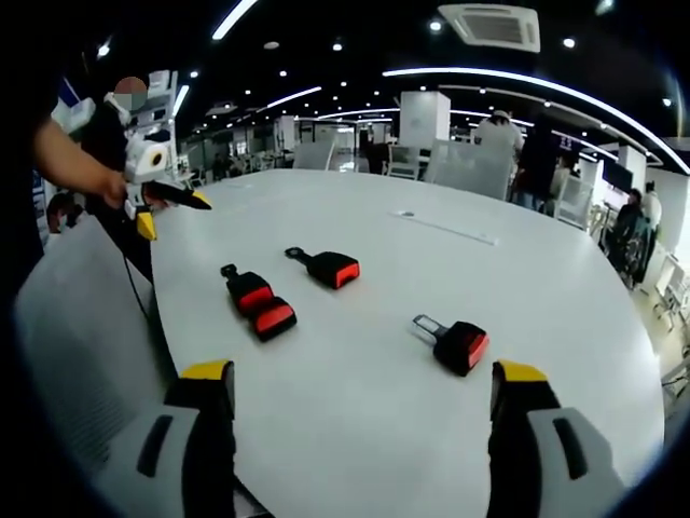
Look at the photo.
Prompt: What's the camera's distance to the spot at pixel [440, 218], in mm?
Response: 584 millimetres

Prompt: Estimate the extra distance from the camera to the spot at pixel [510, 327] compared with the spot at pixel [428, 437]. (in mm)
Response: 100 millimetres

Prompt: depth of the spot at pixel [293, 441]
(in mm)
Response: 137 millimetres

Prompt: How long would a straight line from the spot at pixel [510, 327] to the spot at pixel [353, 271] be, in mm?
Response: 234 millimetres

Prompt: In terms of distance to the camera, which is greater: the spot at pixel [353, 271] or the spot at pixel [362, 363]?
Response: the spot at pixel [353, 271]

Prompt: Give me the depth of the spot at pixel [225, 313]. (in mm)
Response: 266 millimetres

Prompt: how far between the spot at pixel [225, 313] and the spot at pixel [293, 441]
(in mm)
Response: 193 millimetres

